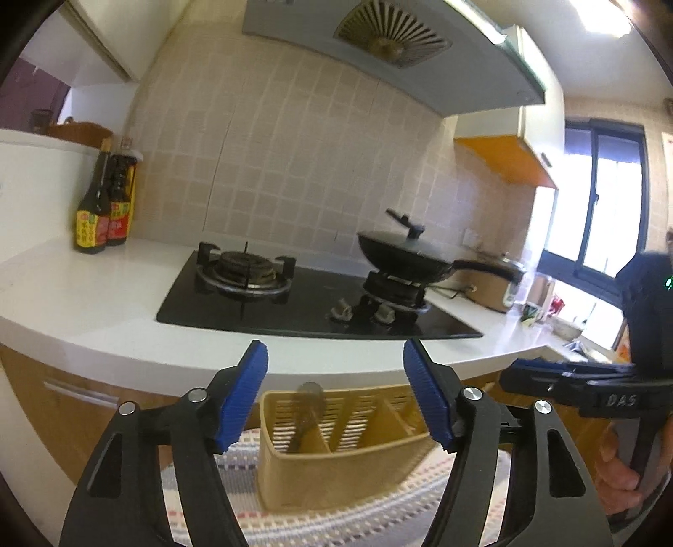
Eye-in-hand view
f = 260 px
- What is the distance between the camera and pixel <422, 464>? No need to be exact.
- about 29 cm
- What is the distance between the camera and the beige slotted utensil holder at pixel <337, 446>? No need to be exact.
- about 26 cm
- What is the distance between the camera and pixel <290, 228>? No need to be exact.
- about 83 cm
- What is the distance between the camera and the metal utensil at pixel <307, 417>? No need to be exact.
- about 21 cm
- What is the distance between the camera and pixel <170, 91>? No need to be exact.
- about 52 cm
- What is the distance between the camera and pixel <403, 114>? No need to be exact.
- about 84 cm
